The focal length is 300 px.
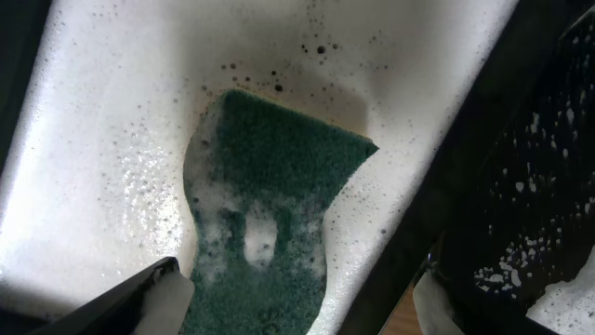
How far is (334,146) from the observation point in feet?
0.413

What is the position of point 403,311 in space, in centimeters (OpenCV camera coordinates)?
(6.2, 8.6, 18.0)

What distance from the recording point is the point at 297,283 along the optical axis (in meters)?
0.142

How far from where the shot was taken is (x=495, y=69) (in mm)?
147

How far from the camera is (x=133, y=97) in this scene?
13.1 cm

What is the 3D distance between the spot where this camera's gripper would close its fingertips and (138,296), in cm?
4.4

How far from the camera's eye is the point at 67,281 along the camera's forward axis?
0.149m

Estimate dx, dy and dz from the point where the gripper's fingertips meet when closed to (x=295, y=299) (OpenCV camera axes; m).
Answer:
(-0.001, 0.029, 0.049)

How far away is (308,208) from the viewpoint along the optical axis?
134 mm

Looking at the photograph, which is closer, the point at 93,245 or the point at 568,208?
the point at 93,245

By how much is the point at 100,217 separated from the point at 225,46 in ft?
0.325

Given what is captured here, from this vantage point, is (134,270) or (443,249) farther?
(443,249)

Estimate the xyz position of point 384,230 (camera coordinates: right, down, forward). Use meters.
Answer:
(0.046, 0.034, 0.163)

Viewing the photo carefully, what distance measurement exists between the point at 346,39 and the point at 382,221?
0.093 metres

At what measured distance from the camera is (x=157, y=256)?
0.151 meters

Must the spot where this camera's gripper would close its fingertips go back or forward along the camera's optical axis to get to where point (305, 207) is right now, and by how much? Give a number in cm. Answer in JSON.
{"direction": "forward", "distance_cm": 3.8}

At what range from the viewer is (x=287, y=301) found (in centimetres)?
14.3

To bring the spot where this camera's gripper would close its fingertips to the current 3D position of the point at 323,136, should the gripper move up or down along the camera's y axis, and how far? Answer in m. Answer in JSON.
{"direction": "up", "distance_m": 0.047}

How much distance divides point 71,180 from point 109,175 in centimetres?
1.7

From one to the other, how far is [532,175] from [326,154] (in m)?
0.133

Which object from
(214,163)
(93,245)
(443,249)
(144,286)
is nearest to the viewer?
(144,286)

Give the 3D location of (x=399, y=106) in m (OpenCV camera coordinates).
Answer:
(0.048, -0.030, 0.146)

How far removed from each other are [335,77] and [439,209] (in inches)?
3.63

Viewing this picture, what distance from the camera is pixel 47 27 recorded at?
0.120 meters

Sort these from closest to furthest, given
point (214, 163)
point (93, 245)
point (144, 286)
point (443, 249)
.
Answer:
point (144, 286) < point (214, 163) < point (93, 245) < point (443, 249)

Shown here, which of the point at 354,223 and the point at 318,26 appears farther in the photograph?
the point at 354,223
